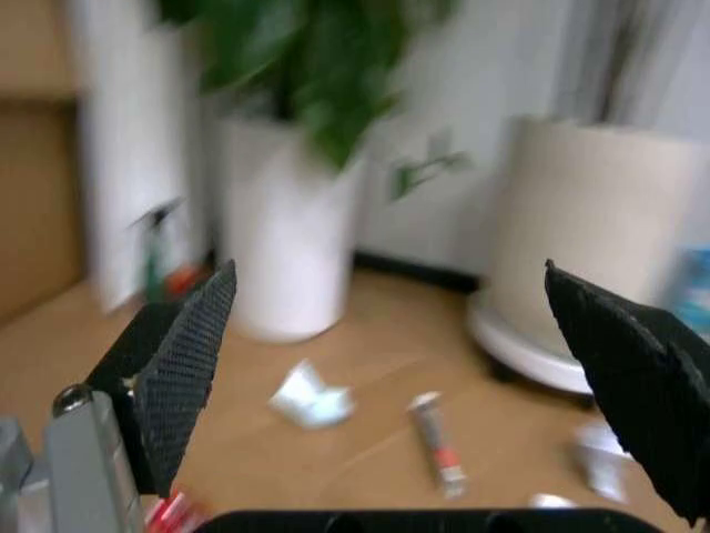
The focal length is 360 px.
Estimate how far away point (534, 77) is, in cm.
119.1
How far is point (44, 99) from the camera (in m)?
0.86
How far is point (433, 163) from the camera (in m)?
1.28
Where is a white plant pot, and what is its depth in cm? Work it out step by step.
Location: (283, 240)
Opposite edges: (222, 227), (352, 232)
Size in pixels = √((352 − 222)² + (232 − 227)²) = 130 px
True size ≈ 34.0 cm
Depth = focal length × true size / size in pixels = 360 × 34.0 / 130 = 94.2 cm
